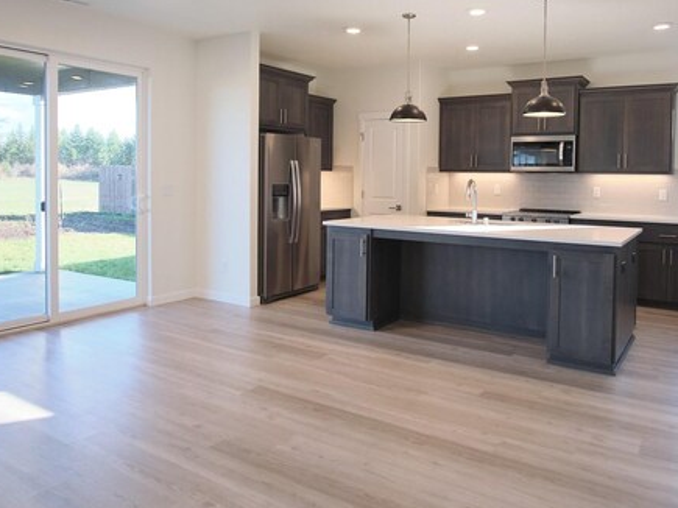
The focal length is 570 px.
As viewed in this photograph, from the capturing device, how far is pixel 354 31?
5492 millimetres

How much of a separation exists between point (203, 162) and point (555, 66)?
14.0 feet

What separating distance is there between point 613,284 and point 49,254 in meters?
4.54

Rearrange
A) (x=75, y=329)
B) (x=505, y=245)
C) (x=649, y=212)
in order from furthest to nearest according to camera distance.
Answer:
(x=649, y=212) > (x=75, y=329) > (x=505, y=245)

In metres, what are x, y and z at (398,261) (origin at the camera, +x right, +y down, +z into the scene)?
(0.55, 0.06, 5.18)

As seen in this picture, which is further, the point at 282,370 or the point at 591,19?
the point at 591,19

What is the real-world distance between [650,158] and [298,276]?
4.04 m

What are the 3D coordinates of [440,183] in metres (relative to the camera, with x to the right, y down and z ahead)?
(1.35, -0.94, 7.44)

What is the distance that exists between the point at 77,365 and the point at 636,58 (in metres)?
6.26

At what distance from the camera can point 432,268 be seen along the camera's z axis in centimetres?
506

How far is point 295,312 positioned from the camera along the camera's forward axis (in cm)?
563

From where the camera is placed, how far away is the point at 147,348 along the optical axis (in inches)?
176

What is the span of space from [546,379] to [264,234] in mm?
3271

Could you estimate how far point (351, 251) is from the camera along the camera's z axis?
4922mm

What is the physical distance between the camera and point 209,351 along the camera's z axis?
4388 mm

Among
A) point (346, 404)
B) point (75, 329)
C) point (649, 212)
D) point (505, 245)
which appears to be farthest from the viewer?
point (649, 212)

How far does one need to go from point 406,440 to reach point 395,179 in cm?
466

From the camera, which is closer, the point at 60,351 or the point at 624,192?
the point at 60,351

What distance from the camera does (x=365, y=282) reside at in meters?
4.87

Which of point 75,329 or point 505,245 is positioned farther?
point 75,329

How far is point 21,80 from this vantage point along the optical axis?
484 cm

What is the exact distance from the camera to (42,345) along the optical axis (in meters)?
4.57

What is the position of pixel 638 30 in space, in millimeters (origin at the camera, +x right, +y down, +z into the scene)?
(2840, -2122, 5135)
